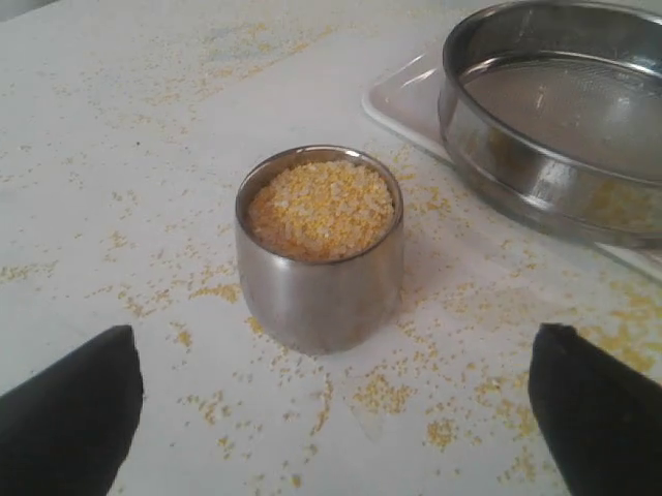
[request] Can you estimate how wide the grains actually is, in cm? Answer in JSON.
[reply] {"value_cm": 5.9}
